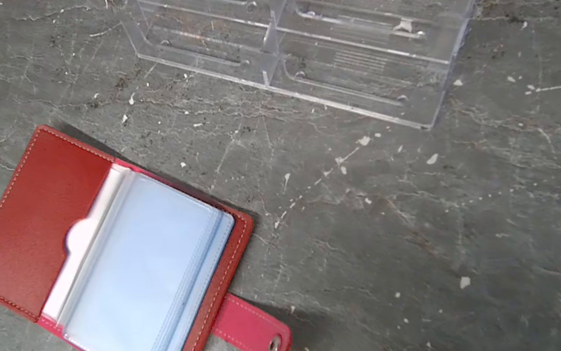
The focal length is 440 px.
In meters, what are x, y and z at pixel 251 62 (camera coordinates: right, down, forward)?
(-0.021, -0.068, 0.285)

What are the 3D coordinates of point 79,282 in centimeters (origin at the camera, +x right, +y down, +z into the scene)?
(-11.9, 5.9, 24.9)

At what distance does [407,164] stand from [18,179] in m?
0.24

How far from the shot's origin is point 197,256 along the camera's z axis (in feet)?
0.80

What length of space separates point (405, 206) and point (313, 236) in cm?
5.2

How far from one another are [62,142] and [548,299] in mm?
283

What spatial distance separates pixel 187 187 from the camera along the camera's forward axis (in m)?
0.27

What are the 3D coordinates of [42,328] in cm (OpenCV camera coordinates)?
(-14.5, 8.7, 25.4)

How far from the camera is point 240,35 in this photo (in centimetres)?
29.2

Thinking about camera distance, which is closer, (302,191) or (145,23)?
(302,191)

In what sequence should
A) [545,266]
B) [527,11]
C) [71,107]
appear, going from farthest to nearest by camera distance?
[71,107], [527,11], [545,266]

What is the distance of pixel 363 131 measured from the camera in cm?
26.0

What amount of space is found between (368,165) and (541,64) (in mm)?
107

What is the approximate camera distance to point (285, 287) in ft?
0.79

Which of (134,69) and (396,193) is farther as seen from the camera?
(134,69)

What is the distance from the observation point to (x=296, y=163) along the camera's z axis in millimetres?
260

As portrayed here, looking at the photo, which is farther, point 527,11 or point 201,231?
point 527,11

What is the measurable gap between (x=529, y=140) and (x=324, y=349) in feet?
0.49

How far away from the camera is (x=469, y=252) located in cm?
23.3

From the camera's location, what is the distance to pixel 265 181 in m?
0.26

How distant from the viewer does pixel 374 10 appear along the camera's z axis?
28.2 centimetres

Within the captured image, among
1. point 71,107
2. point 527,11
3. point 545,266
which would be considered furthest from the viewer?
point 71,107

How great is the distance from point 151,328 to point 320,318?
9.1cm
